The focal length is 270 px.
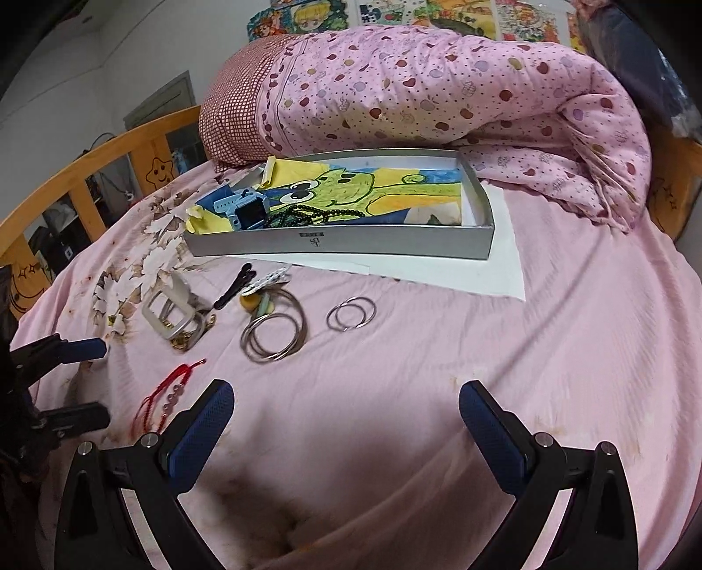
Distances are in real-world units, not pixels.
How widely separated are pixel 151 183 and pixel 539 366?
0.80 m

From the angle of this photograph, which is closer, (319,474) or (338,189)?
(319,474)

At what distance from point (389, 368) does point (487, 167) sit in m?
0.37

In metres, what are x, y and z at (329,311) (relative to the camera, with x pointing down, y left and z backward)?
(0.005, 0.013, -0.204)

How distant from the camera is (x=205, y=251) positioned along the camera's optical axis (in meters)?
0.29

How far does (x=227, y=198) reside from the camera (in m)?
0.34

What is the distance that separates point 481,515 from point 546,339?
0.12m

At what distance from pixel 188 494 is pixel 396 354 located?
0.16 m

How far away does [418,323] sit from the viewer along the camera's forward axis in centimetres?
18.3

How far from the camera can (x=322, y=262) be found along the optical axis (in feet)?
0.82

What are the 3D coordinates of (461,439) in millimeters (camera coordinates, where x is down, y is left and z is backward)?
(70, -59, -118)

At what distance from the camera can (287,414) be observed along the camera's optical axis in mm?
147

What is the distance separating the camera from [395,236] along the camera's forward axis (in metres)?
0.23

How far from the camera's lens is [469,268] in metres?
0.22

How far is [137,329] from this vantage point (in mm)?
215

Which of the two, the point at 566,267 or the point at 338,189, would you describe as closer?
the point at 566,267

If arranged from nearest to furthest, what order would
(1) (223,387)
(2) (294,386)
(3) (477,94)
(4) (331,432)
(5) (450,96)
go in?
(1) (223,387) < (4) (331,432) < (2) (294,386) < (3) (477,94) < (5) (450,96)

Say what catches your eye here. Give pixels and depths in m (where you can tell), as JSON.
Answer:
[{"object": "silver buckle", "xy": [174, 313], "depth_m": 0.227}, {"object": "white paper sheet", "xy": [483, 272], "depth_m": 0.211}, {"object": "dark bead string", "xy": [308, 214]}, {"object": "rolled pink dotted quilt", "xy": [438, 92], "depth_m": 0.264}, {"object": "blue watch", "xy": [242, 211], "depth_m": 0.299}, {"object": "red cord bracelet", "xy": [163, 397]}]
